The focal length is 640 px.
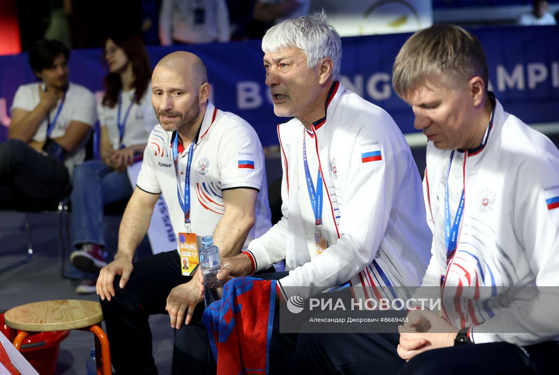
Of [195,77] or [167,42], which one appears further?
[167,42]

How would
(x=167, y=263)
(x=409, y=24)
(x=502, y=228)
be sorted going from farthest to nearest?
(x=409, y=24), (x=167, y=263), (x=502, y=228)

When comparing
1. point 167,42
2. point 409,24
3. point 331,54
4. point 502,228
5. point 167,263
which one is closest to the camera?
point 502,228

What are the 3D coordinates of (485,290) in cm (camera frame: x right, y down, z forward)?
(55, 28, 170)

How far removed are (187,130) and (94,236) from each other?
5.39 ft

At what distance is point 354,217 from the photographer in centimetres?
212

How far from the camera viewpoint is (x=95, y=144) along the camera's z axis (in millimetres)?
4895

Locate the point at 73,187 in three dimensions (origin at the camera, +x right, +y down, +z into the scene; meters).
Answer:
(-1.42, 0.00, 4.38)

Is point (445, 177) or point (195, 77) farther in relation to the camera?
point (195, 77)

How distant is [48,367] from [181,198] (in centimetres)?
101

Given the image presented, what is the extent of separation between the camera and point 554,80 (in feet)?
24.8

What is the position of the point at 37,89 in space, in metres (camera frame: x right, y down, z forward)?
(-1.90, -0.77, 4.98)

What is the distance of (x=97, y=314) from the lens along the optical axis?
8.41 feet

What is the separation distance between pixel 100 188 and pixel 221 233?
1.90m

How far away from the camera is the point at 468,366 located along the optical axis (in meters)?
1.57

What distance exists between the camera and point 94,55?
21.5ft

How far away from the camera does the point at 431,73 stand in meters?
1.66

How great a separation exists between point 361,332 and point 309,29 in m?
1.11

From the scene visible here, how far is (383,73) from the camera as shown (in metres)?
7.28

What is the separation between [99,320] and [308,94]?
4.01 ft

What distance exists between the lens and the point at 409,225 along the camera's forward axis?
2277mm

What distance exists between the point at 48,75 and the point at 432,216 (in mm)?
3738

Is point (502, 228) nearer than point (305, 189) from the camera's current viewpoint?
Yes
